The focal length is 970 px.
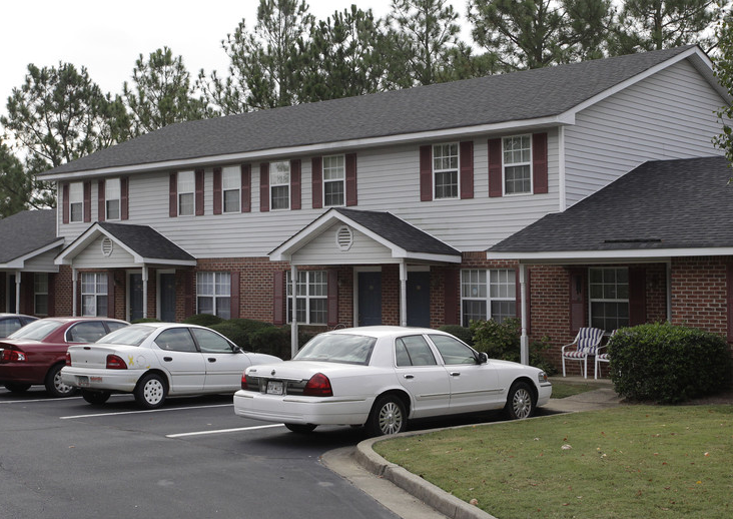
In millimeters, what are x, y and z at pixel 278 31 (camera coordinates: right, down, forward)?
(-4508, -11725, 49606)

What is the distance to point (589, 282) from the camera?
20.9 metres

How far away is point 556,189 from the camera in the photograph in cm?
2119

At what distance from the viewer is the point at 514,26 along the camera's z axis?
41.7 meters

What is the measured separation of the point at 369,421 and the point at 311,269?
13949 millimetres

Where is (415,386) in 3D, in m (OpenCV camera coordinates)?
(0.64, 1.67, 12.80)

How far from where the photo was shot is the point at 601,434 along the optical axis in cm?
1215

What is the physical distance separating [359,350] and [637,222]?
8.27 meters

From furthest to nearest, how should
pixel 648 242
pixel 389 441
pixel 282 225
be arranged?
pixel 282 225
pixel 648 242
pixel 389 441

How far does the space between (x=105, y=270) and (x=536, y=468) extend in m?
23.9

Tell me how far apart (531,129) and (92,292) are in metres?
16.9

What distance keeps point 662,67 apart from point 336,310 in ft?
33.4

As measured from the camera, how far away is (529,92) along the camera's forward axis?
24028 mm

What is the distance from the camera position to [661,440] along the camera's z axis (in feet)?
37.7

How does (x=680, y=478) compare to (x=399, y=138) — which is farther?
(x=399, y=138)

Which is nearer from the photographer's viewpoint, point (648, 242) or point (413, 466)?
point (413, 466)

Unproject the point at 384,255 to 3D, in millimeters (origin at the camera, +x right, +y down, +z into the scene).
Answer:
(401, -82, 22094)

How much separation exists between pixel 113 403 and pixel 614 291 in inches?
413

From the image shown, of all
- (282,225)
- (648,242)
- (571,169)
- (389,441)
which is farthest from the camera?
(282,225)

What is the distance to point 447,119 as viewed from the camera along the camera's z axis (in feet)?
76.9

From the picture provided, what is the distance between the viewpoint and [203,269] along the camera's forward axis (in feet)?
94.8

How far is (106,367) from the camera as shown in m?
15.6

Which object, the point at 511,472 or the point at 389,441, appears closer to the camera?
the point at 511,472
